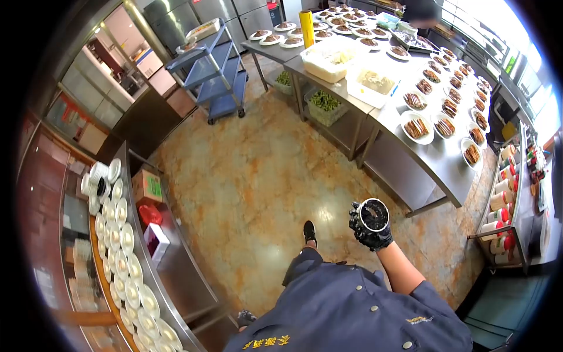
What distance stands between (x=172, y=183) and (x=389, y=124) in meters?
2.409

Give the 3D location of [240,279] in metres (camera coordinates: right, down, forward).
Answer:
(-0.491, 0.943, 1.445)

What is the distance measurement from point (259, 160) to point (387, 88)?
1385 millimetres

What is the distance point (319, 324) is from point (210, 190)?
73.59 inches

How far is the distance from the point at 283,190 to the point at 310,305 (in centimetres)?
141.4

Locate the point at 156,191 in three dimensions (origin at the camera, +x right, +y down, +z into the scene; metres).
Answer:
(-1.575, 0.144, 1.634)

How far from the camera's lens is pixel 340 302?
0.909 feet

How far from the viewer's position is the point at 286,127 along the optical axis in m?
1.953

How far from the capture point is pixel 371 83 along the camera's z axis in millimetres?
1010

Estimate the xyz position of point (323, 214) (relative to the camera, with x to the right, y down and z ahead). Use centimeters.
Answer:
(27.1, 31.8, 155.8)

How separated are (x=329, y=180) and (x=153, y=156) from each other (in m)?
2.590

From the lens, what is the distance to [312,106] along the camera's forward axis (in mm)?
1548

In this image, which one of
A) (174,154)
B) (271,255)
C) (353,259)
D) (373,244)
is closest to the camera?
(373,244)

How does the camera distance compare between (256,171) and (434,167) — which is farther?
(256,171)

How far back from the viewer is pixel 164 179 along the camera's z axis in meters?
2.008

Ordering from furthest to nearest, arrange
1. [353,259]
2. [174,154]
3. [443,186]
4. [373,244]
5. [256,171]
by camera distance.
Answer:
1. [174,154]
2. [256,171]
3. [353,259]
4. [443,186]
5. [373,244]

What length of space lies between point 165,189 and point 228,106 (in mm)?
1354

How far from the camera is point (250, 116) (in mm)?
2099

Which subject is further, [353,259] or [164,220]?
[164,220]

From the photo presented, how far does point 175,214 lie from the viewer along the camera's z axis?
183.5 centimetres

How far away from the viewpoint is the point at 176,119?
221.0 centimetres

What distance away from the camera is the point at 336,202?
158.5 centimetres

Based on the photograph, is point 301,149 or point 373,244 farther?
point 301,149
